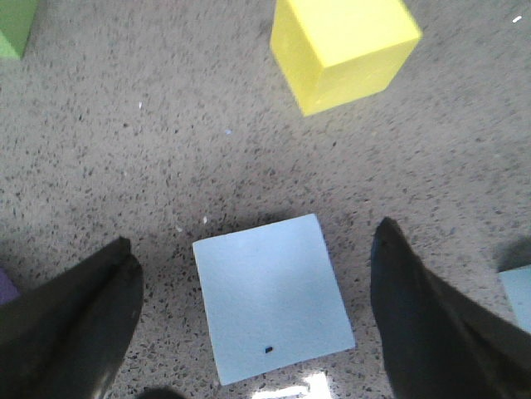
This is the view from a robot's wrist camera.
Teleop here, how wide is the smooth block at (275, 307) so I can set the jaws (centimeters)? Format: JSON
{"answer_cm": 5.7}
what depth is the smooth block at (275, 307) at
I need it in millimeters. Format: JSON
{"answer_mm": 173}
